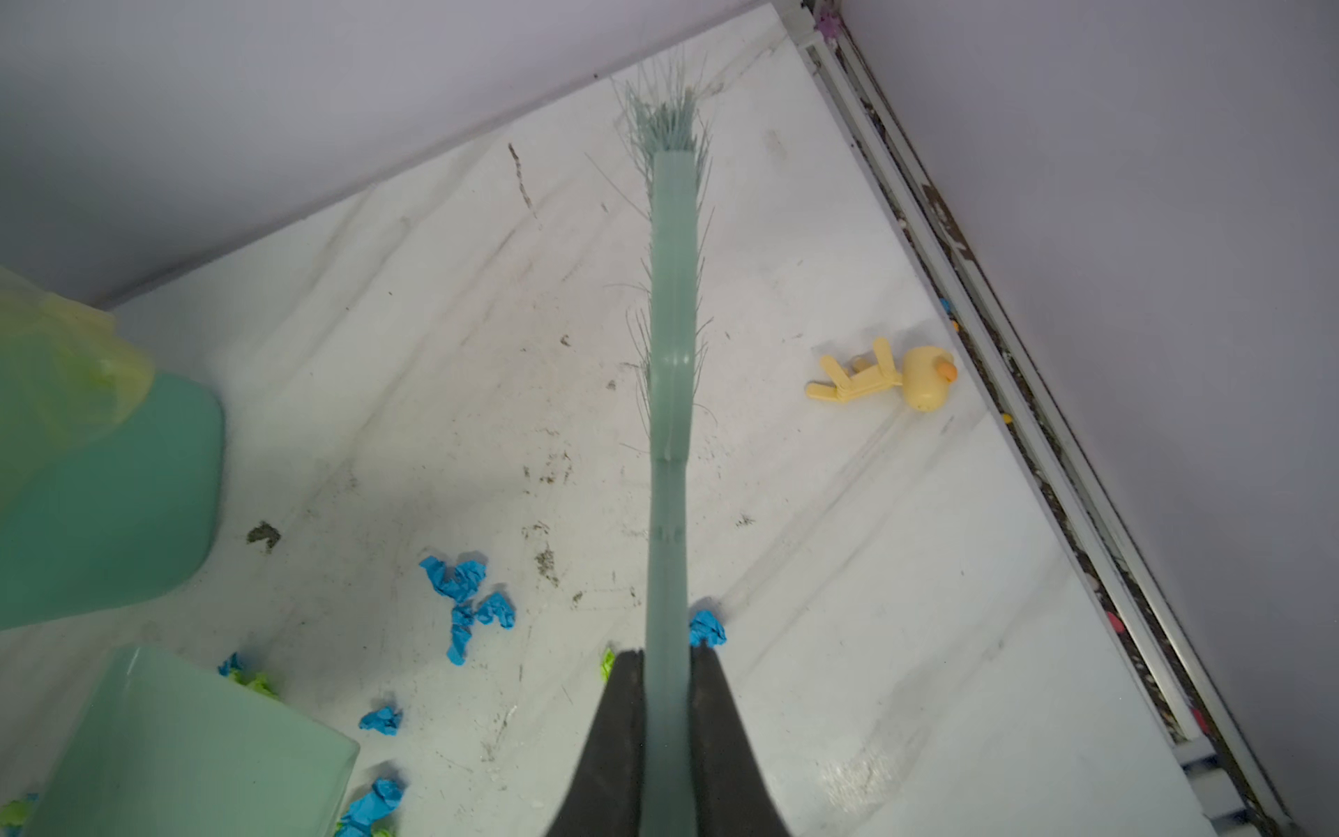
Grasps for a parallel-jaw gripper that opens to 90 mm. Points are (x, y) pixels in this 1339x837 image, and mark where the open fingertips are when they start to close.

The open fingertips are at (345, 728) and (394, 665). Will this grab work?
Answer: No

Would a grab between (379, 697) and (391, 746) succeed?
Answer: Yes

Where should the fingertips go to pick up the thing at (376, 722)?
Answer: [[376, 693], [393, 751]]

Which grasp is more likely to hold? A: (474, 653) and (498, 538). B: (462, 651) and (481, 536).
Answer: B

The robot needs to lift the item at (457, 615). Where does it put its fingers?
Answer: [[448, 540], [461, 642]]

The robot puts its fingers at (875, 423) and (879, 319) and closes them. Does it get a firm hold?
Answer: Yes

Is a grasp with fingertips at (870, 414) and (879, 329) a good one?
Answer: Yes

